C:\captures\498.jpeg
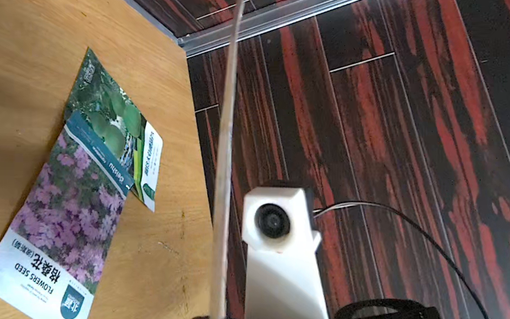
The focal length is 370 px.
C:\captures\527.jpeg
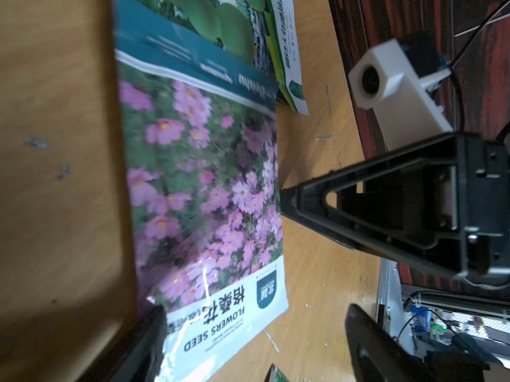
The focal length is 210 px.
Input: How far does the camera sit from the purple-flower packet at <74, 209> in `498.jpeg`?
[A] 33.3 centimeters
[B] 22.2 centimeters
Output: [A] 33.3 centimeters
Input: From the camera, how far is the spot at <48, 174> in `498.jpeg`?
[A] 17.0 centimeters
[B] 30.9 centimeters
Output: [B] 30.9 centimeters
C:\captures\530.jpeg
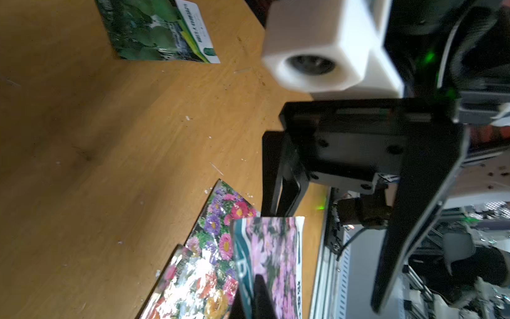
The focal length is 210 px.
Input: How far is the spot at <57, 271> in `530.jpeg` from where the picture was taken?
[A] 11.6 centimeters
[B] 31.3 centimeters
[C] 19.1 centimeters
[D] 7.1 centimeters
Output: [C] 19.1 centimeters
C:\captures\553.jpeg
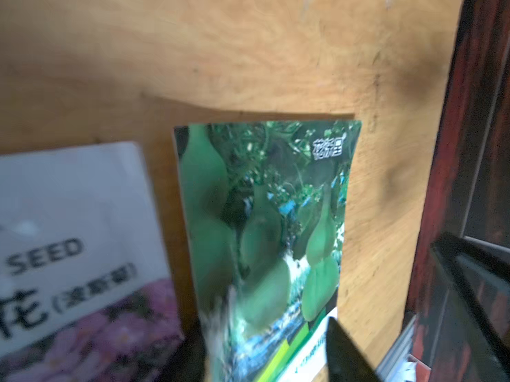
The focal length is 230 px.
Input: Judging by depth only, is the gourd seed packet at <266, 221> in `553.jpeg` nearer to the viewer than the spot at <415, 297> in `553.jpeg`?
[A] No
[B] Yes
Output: [B] Yes
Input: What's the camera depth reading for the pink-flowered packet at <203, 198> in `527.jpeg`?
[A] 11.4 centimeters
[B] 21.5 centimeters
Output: [A] 11.4 centimeters
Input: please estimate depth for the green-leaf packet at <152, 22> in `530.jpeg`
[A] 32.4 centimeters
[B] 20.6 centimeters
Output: [A] 32.4 centimeters
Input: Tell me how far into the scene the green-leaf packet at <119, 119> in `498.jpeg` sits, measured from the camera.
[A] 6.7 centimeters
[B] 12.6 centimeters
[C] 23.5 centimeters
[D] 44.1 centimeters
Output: [D] 44.1 centimeters
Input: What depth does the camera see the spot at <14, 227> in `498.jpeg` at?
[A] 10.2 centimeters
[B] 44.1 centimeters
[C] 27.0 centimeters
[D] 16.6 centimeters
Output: [C] 27.0 centimeters
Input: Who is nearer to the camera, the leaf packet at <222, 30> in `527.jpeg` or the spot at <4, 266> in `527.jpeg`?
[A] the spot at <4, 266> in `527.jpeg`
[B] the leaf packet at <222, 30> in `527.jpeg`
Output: [A] the spot at <4, 266> in `527.jpeg`
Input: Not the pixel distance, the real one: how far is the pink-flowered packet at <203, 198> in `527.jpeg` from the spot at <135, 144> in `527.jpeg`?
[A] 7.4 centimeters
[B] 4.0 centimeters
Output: [B] 4.0 centimeters
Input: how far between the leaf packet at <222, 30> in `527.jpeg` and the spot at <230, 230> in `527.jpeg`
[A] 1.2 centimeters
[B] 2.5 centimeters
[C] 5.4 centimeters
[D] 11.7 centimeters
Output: [D] 11.7 centimeters
